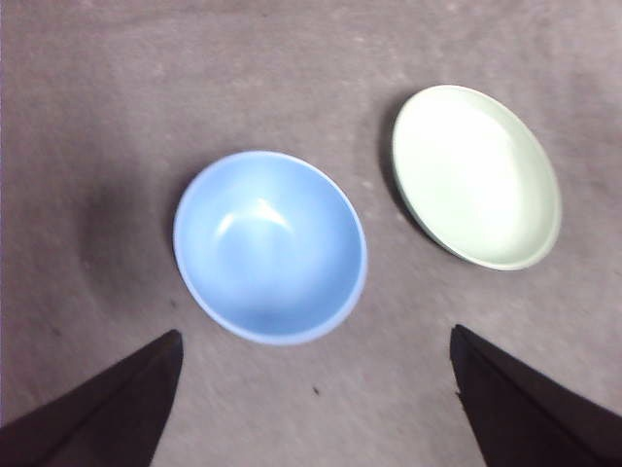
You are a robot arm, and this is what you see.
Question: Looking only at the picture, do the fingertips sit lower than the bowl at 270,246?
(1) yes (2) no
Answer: 1

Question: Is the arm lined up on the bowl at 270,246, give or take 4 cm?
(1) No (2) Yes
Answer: 1

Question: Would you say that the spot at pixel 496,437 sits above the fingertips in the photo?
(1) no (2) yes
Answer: 1

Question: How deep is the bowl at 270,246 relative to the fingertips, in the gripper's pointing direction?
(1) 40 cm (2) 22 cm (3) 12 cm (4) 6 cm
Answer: 2

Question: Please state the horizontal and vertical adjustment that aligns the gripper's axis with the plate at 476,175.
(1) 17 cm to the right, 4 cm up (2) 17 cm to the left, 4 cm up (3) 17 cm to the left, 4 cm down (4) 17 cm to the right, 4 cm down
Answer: 4

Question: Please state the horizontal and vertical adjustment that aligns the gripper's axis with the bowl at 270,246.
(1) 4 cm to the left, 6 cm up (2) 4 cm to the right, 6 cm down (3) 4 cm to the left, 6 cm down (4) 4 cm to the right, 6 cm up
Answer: 3

